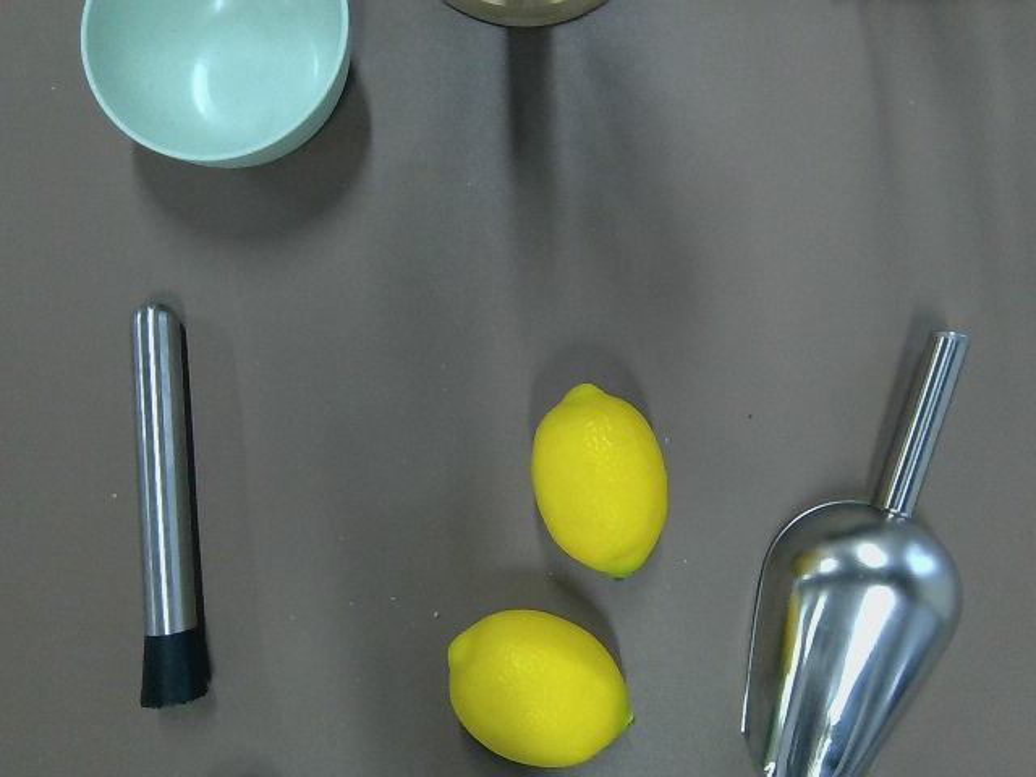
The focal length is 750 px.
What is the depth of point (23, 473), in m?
0.412
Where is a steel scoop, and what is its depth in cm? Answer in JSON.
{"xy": [858, 598], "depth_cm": 36.2}
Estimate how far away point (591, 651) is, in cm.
35.2
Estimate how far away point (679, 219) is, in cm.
40.4
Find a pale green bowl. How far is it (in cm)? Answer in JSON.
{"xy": [211, 81], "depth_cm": 41.5}
